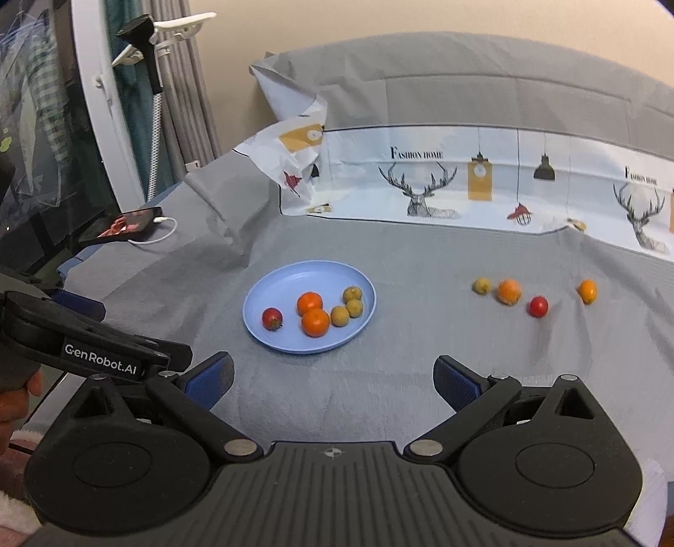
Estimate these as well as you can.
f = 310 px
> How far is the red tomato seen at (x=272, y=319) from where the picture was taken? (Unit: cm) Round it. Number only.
43
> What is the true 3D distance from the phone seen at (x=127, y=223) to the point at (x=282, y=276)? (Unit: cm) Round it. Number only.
27
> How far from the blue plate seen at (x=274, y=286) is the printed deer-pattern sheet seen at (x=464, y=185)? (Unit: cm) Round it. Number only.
50
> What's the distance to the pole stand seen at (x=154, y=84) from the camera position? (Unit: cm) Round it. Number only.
65
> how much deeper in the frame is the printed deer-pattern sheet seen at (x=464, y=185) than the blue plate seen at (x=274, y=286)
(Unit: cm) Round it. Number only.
17
